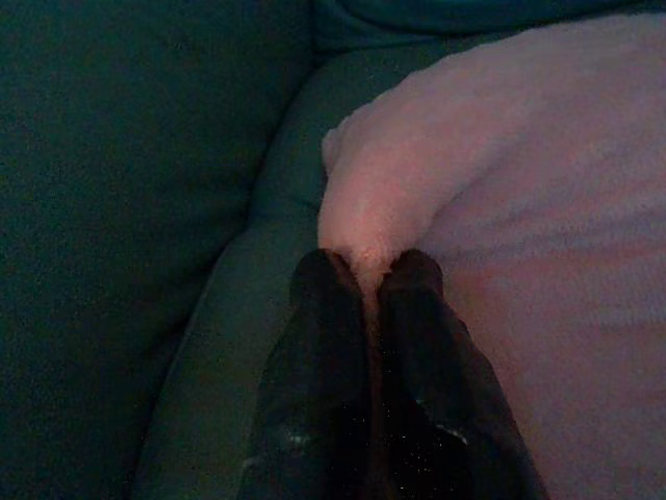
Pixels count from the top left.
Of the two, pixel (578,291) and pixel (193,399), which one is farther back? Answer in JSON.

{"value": "pixel (193,399)"}

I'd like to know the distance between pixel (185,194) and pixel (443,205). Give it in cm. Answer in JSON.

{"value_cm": 15.1}

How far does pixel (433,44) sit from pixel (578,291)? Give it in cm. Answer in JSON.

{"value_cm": 36.7}

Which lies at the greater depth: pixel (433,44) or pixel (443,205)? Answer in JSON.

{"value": "pixel (433,44)"}

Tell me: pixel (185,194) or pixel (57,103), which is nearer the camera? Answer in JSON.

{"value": "pixel (57,103)"}

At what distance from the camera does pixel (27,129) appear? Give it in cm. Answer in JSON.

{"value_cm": 15.3}

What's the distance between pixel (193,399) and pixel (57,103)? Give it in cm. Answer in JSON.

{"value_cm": 12.7}

